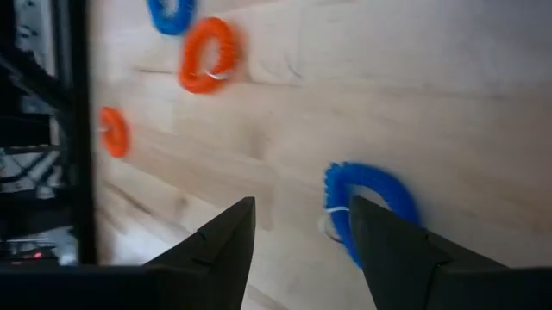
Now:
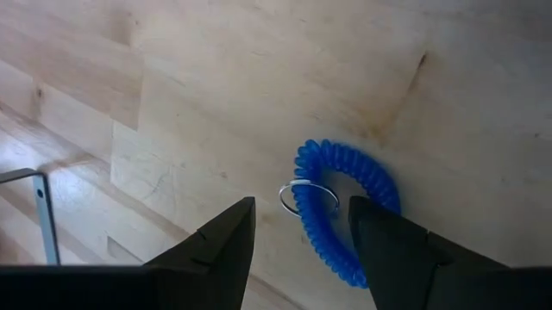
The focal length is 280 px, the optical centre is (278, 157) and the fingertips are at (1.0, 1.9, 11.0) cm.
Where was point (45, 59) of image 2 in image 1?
[190, 174]
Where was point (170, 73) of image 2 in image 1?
[301, 179]
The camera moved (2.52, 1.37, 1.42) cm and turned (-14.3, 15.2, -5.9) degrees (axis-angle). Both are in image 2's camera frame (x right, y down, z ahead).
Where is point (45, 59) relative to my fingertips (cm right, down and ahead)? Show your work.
Match in image 1: (190, 174)
Lens distortion: small
Without the rotation = (190, 174) rotated by (14.3, -15.2, 5.9) degrees = (98, 86)
Parallax in x = 98 - 45 = 53 px
Pixels from centre = 98 - 278 = -180 px
Depth = (focal length × move right - pixels from centre × move ahead) / parallax = (280 × 2.52 - (-180) × 1.42) / 53 = (705.6 - (-255.6)) / 53 = 961.2 / 53 = 18.1 cm
Right of the camera ≈ -15.3 cm
Down from the camera ≈ -6.4 cm
From the fingertips = (right, down, depth) - fingertips = (-15.3, -6.4, 18.1) - (1.0, 1.9, 11.0) = (-16.3, -8.3, 7.1) cm
Between the fingers? no
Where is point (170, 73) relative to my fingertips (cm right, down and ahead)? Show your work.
Match in image 1: (301, 179)
Lens distortion: small
Without the rotation = (301, 179) rotated by (14.3, -15.2, 5.9) degrees = (227, 106)
Parallax in x = 227 - 170 = 57 px
Pixels from centre = 227 - 278 = -51 px
Depth = (focal length × move right - pixels from centre × move ahead) / parallax = (280 × 2.52 - (-51) × 1.42) / 57 = (705.6 - (-72.42)) / 57 = 778.02 / 57 = 13.6 cm
Right of the camera = (x - centre x) × depth / focal length = (170 - 278) × 13.6 / 280 = -5.2 cm
Down from the camera = (y - centre y) × depth / focal length = (73 - 157) × 13.6 / 280 = -4.1 cm
From the fingertips = (right, down, depth) - fingertips = (-5.2, -4.1, 13.6) - (1.0, 1.9, 11.0) = (-6.2, -6.0, 2.6) cm
Between the fingers? no
